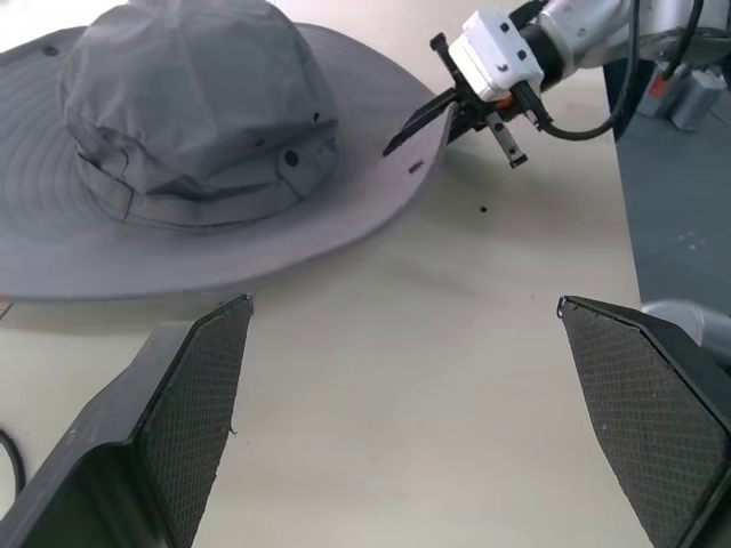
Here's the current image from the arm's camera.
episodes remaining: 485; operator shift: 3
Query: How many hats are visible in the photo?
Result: There is one hat visible.
Query: Depth estimate for the point at [213, 94], please. Use a full sentence.
Result: In this image, the depth of the point at [213, 94] is roughly 8.1 in.
Query: Depth estimate for the point at [280, 42], please. Use a full sentence.
Result: The distance from the camera to the point at [280, 42] is 8.8 in.
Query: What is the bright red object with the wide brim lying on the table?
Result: The wide-brimmed object is grey, not red.
Query: What is the depth value of the cap at [194, 137]? Use a full sentence.
Result: In camera coordinates, the cap at [194, 137] has a depth of 8.0 in.
Query: Is the point at [189, 386] nearer the camera than the point at [624, 27] is? (Y/N)
Result: Y.
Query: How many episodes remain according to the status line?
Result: 485 episodes
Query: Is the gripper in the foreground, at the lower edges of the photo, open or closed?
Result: The gripper in the foreground is open.
